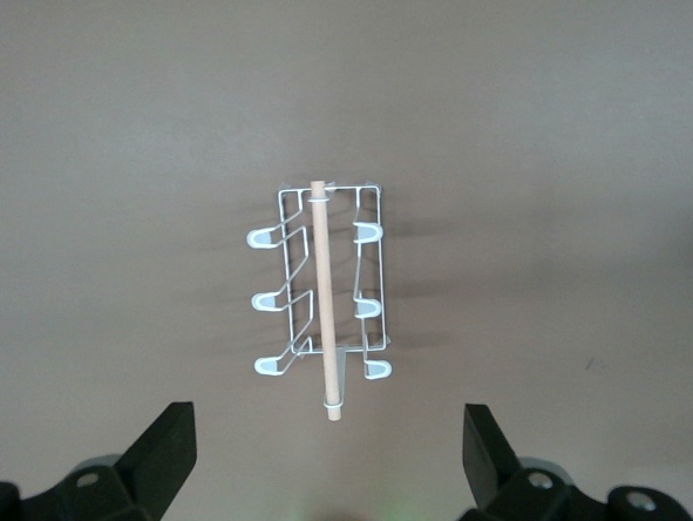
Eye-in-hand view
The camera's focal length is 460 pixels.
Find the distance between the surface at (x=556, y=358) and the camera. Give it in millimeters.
646 mm.
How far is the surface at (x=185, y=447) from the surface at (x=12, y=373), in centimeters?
69.4 cm.
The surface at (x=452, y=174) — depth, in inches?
23.6 in.
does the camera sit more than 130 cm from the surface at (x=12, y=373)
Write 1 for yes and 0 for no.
0
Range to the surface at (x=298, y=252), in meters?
0.625 m.
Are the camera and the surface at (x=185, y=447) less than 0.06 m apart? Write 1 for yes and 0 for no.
0
